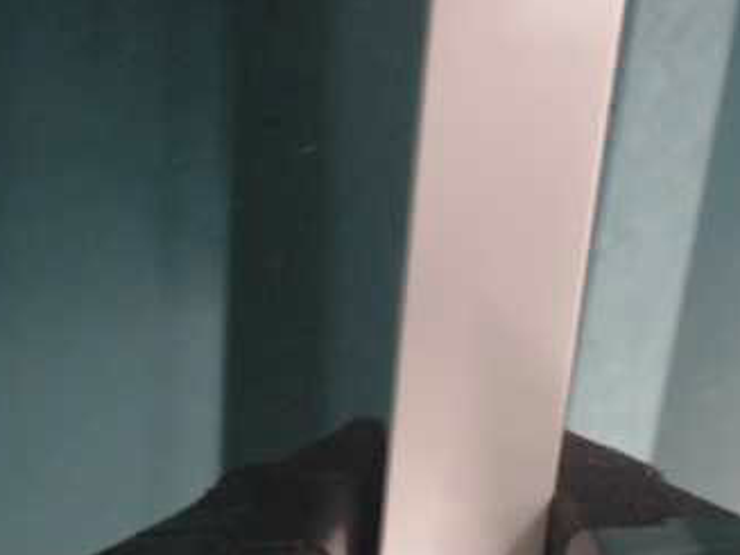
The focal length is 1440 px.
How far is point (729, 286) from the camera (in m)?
0.185
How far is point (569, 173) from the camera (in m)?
0.116
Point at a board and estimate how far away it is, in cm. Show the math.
Location: (514, 191)
Edges: (399, 355), (571, 370)
Apparent size = √((571 − 399)² + (370 − 355)²) = 173 px
Physical size ≈ 1.5 cm
Depth = focal length × physical size ÷ apparent size = 1440 × 1.5 ÷ 173 = 12.5 cm
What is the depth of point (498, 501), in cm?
12.6
